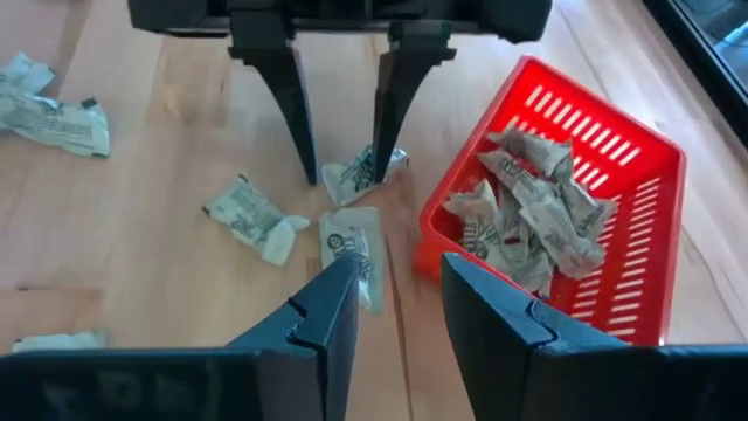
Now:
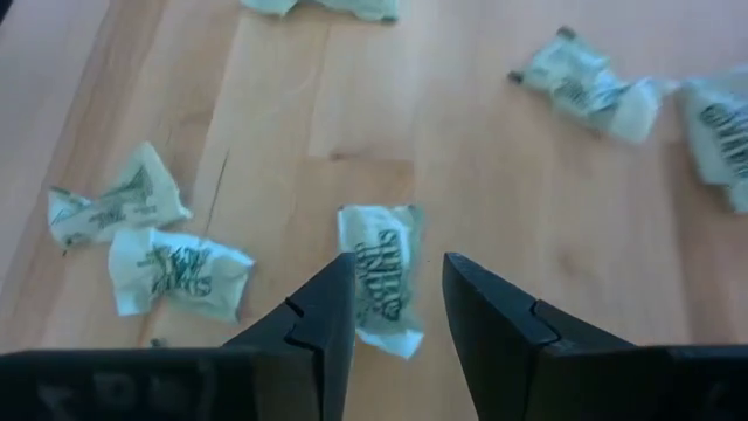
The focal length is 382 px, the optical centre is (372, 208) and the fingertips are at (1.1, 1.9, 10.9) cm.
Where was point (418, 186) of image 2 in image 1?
[106, 312]
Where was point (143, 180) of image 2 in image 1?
out of view
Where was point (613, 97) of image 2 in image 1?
[266, 230]
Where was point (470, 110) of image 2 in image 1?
[165, 239]
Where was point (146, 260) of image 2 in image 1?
out of view
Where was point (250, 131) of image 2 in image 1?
out of view
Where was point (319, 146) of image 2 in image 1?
[7, 278]
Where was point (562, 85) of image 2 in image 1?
[236, 220]
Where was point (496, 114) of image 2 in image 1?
[186, 241]
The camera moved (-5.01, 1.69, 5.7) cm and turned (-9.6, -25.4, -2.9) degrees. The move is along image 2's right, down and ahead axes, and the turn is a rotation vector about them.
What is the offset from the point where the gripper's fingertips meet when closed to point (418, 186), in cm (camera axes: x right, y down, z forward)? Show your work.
Same point in image 1: (106, 312)
Lens distortion: small
With the camera's turn undone = (106, 312) rotated by (9.6, 25.4, 2.9) degrees = (310, 226)
Disparity in x = 310 - 418 = -108 px
Pixels from centre = 310 - 372 = -62 px
Depth = (focal length * move right - pixels from centre * move ahead) / disparity = (382 * (-5.01) - (-62) * 5.7) / (-108) = (-1913.82 - (-353.4)) / (-108) = -1560.42 / (-108) = 14.4 cm
Right of the camera = (x - centre x) * depth / focal length = (418 - 372) * 14.4 / 382 = 1.7 cm
Down from the camera = (y - centre y) * depth / focal length = (186 - 208) * 14.4 / 382 = -0.8 cm
Offset = (right, down, depth) - fingertips = (1.7, -0.8, 14.4) - (1.1, 1.9, 10.9) = (0.6, -2.7, 3.5) cm
Would the fingertips close on that exact spot? no
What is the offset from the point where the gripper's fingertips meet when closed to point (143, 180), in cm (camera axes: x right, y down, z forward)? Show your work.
Same point in image 1: out of view, so can't triangulate
Depth by eye ≈ 14.8 cm
Right of the camera = (x - centre x) * depth / focal length = (143 - 372) * 14.8 / 382 = -8.9 cm
Down from the camera = (y - centre y) * depth / focal length = (180 - 208) * 14.8 / 382 = -1.1 cm
Offset = (right, down, depth) - fingertips = (-8.9, -1.1, 14.8) - (1.1, 1.9, 10.9) = (-10.0, -3.0, 3.9) cm
Would the fingertips close on that exact spot? no
